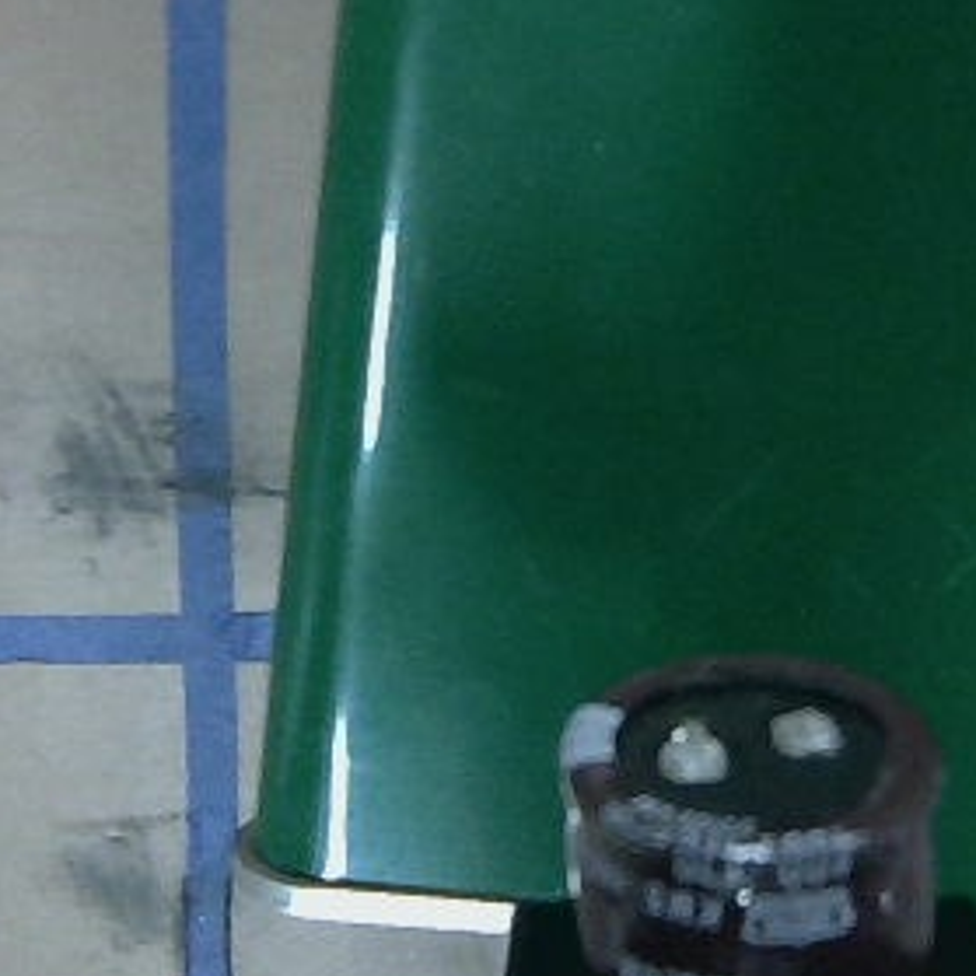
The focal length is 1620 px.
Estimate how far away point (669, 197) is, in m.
0.220
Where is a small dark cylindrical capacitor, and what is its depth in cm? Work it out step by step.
Location: (750, 795)
Edges: (585, 955), (925, 955)
Span in the image = 925 − 585 = 340 px
Real span ≈ 2.7 cm
Distance = focal length × real span / span in the image = 1620 × 2.7 / 340 = 12.9 cm
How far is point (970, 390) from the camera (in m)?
0.229
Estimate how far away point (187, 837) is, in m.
0.319
